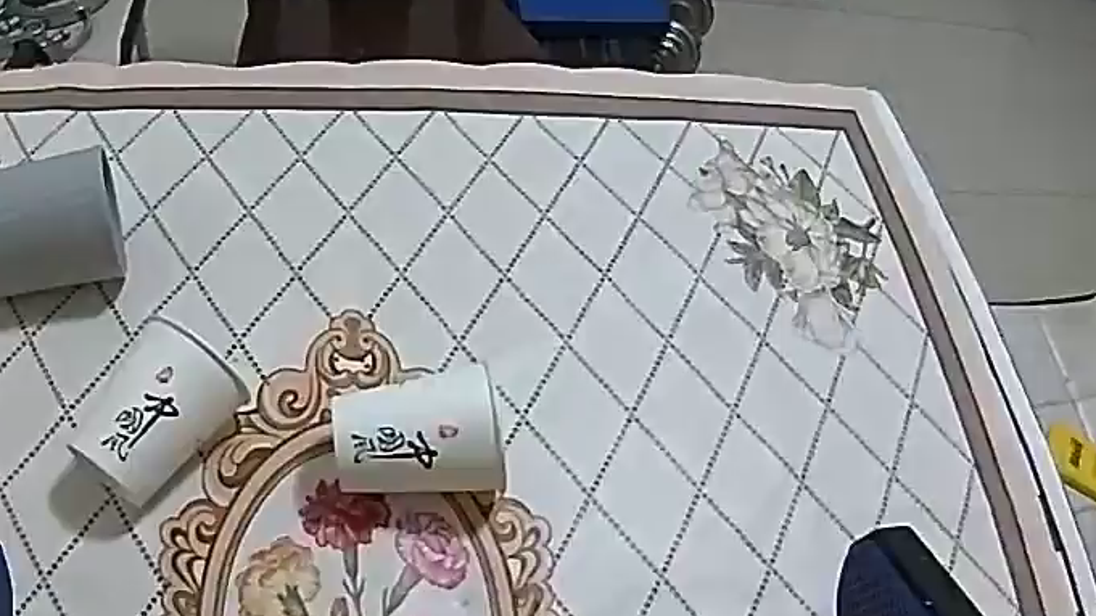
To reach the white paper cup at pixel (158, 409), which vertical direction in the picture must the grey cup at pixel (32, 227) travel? down
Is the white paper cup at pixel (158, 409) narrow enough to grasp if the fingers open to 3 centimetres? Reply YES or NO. NO
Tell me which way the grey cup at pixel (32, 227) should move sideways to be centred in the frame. right
